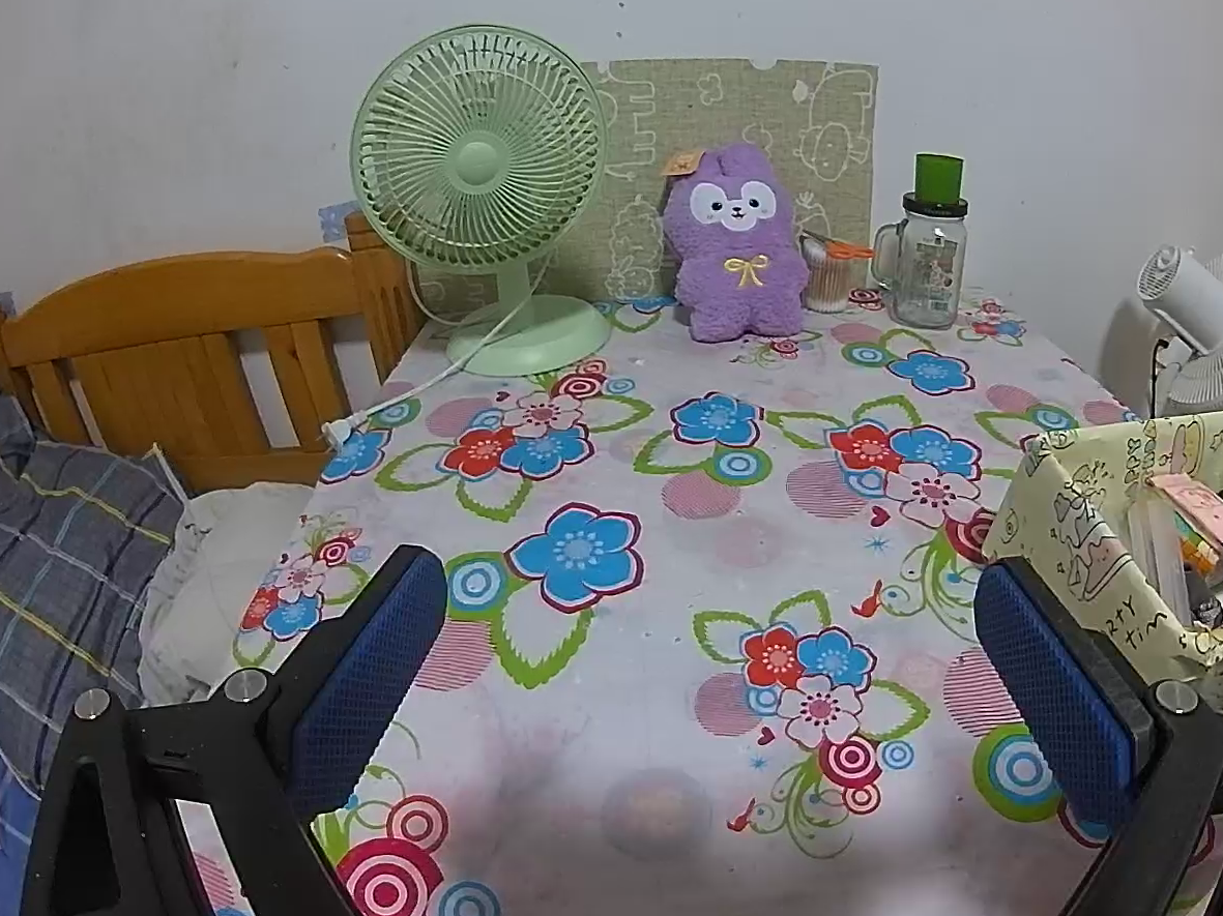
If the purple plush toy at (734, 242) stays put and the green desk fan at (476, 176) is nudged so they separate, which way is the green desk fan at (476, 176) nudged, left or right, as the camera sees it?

left

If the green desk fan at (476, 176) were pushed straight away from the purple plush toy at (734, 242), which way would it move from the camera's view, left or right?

left

